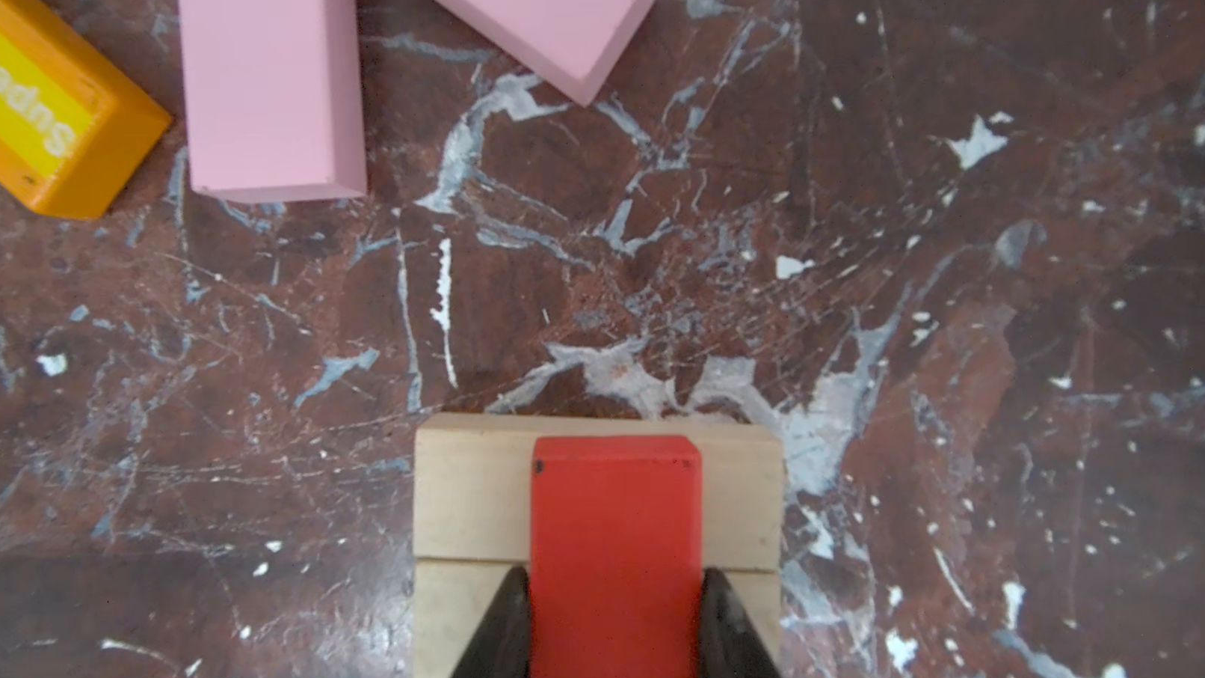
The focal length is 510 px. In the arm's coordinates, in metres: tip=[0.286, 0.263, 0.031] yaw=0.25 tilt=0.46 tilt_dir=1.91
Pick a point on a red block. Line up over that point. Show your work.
Red block: at (612, 510)
Spot straight below the gripper: (603, 591)
Error right in the picture ≈ 0.003 m
Error up in the picture ≈ 0.018 m
Picture right, in the arm's axes = (cos(yaw), sin(yaw)) = (cos(0.25), sin(0.25)) = (0.969, 0.247)
Picture up, in the arm's axes = (-sin(yaw), cos(yaw)) = (-0.247, 0.969)
Move = error right × picture right + error up × picture up = 0.003 × (0.969, 0.247) + 0.018 × (-0.247, 0.969) = (-0.002, 0.018) m
Target = tip + move = (0.286, 0.263) + (-0.002, 0.018) = (0.284, 0.281) m
Length of the move = √((-0.002)² + 0.018²) = 0.018 m
Lined up before the move (within 0.02 m)? 0.018 < 0.02, so yes
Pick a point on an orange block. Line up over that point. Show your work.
Orange block: at (10, 82)
Spot straight below the gripper: (603, 591)
Error right in the picture ≈ -0.119 m
Error up in the picture ≈ 0.093 m
Picture right, in the arm's axes = (cos(yaw), sin(yaw)) = (cos(0.25), sin(0.25)) = (0.969, 0.247)
Picture up, in the arm's axes = (-sin(yaw), cos(yaw)) = (-0.247, 0.969)
Move = error right × picture right + error up × picture up = -0.119 × (0.969, 0.247) + 0.093 × (-0.247, 0.969) = (-0.138, 0.061) m
Target = tip + move = (0.286, 0.263) + (-0.138, 0.061) = (0.148, 0.324) m
Length of the move = √((-0.138)² + 0.061²) = 0.151 m
Lined up before the move (within 0.02 m)? 0.151 ≥ 0.02, so no
